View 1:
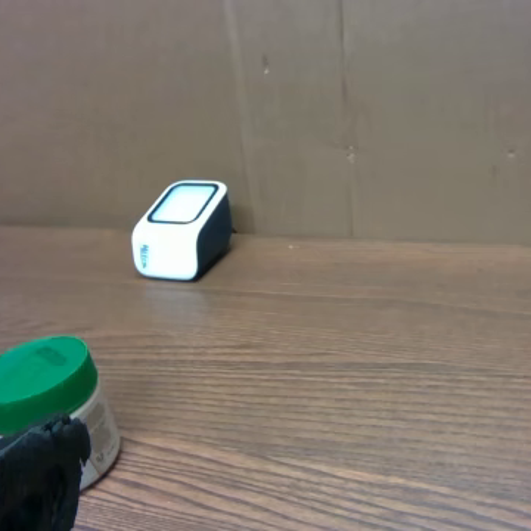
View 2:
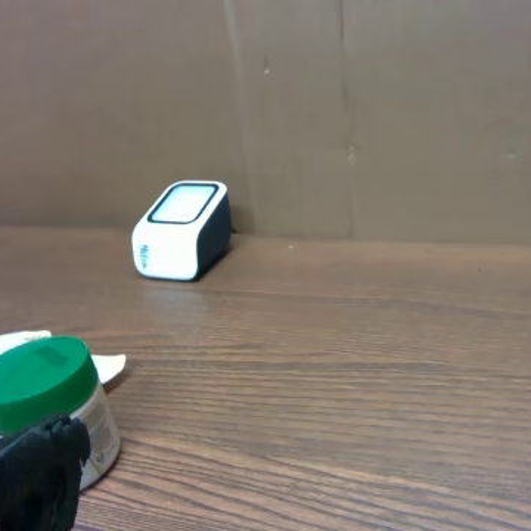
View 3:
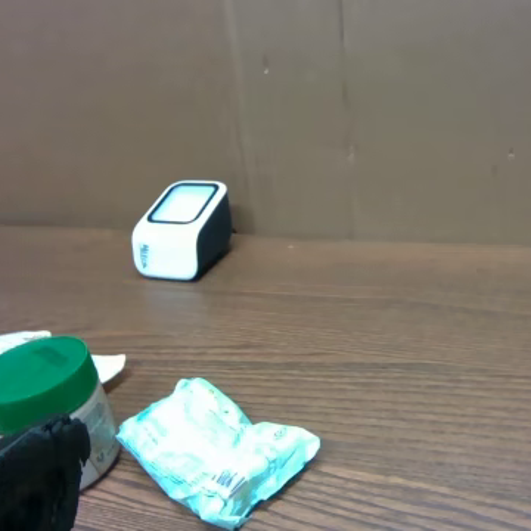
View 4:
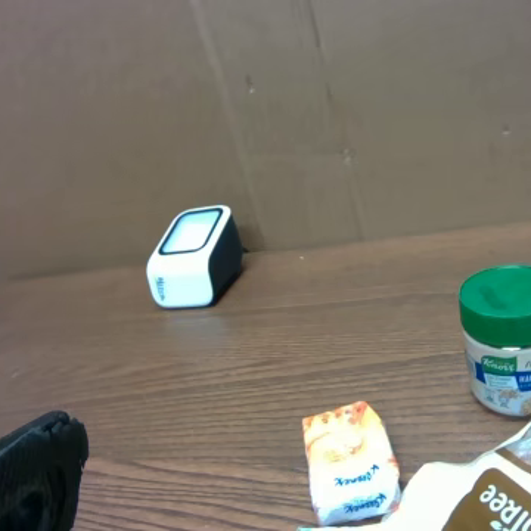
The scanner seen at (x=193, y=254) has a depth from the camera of 0.58 metres.
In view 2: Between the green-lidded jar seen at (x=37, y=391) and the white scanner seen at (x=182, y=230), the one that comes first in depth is the green-lidded jar.
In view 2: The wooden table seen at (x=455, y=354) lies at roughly 0.41 metres from the camera.
